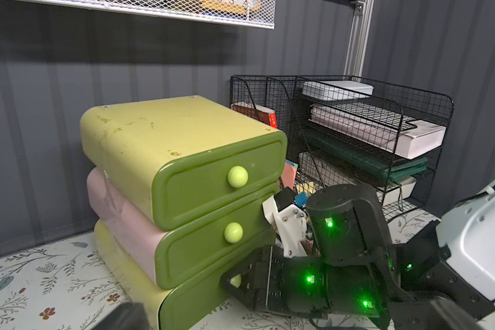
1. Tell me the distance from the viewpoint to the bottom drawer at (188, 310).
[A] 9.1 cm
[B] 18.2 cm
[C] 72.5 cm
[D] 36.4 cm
[D] 36.4 cm
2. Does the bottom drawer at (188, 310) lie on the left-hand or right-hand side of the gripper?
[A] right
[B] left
[B] left
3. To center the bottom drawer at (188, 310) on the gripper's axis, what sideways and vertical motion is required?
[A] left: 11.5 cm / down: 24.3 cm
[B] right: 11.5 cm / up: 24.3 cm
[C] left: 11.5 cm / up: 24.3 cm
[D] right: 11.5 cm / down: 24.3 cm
[A] left: 11.5 cm / down: 24.3 cm
